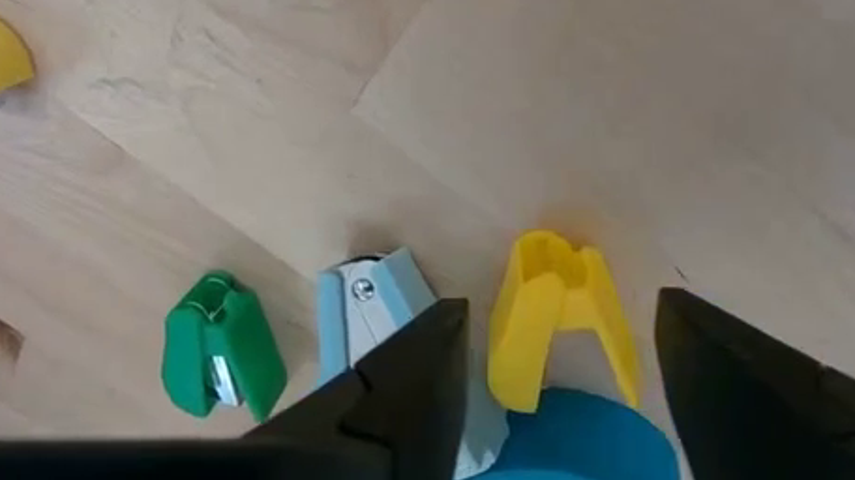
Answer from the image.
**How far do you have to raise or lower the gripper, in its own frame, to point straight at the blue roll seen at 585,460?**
Down: 46 millimeters

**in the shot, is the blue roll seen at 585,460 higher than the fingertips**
No

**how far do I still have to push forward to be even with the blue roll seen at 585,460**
Approximately 14 millimeters

